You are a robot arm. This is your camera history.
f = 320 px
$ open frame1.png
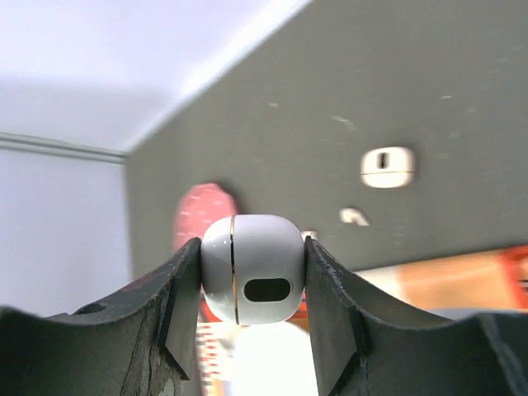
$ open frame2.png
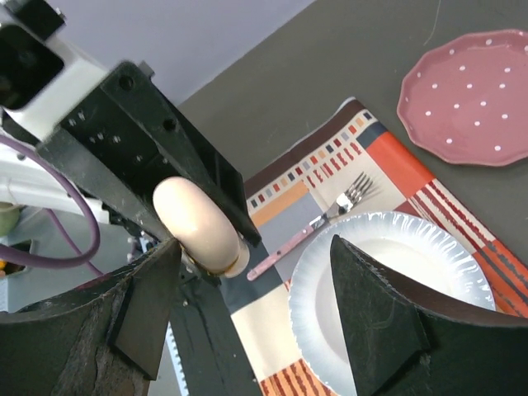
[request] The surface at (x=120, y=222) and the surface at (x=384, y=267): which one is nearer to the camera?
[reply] The surface at (x=384, y=267).
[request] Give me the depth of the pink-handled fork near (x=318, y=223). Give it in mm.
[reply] 444 millimetres.
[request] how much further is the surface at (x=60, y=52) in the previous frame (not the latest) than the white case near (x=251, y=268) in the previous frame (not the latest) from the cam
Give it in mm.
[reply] 409 millimetres.
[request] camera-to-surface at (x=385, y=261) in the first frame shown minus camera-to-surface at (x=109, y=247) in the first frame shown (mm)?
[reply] -485 millimetres.
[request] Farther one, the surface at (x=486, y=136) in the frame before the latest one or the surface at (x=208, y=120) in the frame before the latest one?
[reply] The surface at (x=208, y=120) in the frame before the latest one.
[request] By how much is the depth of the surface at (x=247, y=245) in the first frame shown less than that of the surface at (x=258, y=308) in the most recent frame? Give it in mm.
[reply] 310 millimetres.
